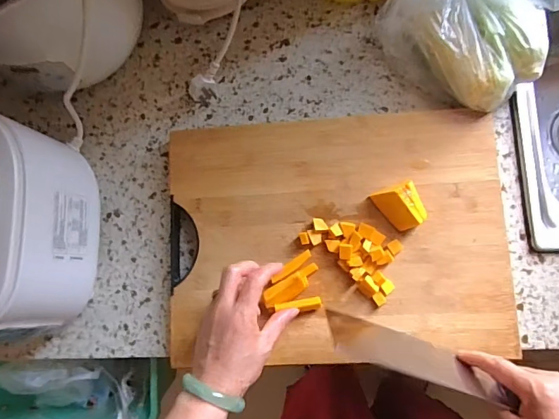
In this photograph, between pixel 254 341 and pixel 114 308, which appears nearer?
pixel 254 341

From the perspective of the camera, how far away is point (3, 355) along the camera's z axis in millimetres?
545

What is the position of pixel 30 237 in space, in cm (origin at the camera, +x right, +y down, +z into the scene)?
(-24.2, 2.7, 41.5)

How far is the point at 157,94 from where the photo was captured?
0.58 metres

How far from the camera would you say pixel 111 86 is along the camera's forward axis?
591mm

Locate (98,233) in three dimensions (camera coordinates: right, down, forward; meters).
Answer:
(-0.228, 0.030, 0.538)

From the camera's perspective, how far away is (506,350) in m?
0.47

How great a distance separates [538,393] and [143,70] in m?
0.58

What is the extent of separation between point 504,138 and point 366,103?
0.17 metres

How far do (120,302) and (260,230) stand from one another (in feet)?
0.67

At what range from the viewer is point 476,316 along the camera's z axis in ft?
1.60

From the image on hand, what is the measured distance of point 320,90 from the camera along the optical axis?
56.2cm

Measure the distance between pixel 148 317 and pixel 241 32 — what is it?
0.40 metres

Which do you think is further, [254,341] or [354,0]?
[354,0]

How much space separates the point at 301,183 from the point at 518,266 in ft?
0.90

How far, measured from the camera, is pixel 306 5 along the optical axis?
0.58 metres

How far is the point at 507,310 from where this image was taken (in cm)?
48.2

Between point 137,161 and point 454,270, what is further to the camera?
point 137,161

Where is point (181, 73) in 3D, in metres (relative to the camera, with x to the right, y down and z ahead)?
(-0.134, -0.187, 0.583)

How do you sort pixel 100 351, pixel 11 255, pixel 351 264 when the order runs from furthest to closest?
pixel 100 351 > pixel 351 264 > pixel 11 255

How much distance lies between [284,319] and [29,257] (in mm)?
262

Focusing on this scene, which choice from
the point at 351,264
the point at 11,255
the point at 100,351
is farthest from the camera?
the point at 100,351

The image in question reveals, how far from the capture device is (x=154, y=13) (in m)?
0.60
